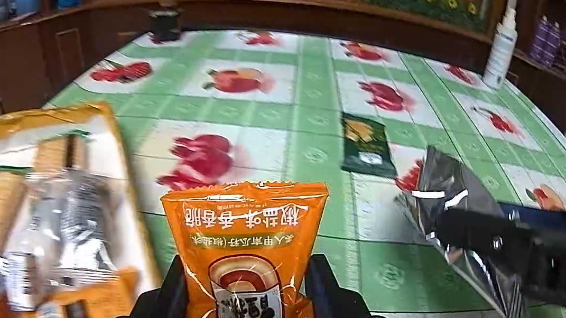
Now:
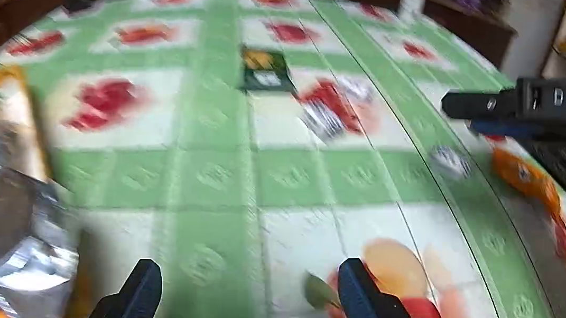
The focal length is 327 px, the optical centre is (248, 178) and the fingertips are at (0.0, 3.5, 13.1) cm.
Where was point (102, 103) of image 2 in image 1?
[200, 163]
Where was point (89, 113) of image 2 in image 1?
[187, 174]
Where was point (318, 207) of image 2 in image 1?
[413, 314]
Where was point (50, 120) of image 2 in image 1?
[144, 174]
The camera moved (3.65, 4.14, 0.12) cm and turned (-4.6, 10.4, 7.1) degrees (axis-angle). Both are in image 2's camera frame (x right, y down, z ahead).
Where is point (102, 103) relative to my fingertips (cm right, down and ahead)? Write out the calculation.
Same point in image 1: (200, 163)
Lens distortion: too large to triangulate
Estimated depth ≈ 27.4 cm
Right of the camera ≈ -13.5 cm
Down from the camera ≈ -6.9 cm
Offset = (right, down, depth) − fingertips = (-13.5, -6.9, 27.4) − (0.0, 3.5, 13.1) = (-13.5, -10.4, 14.3) cm
Between the fingers? no
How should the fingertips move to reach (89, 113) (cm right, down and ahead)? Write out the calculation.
Same point in image 1: (187, 174)
Lens distortion: too large to triangulate
Estimated depth ≈ 26.3 cm
Right of the camera ≈ -14.3 cm
Down from the camera ≈ -5.8 cm
Offset = (right, down, depth) − fingertips = (-14.3, -5.8, 26.3) − (0.0, 3.5, 13.1) = (-14.3, -9.3, 13.2) cm
Between the fingers? no
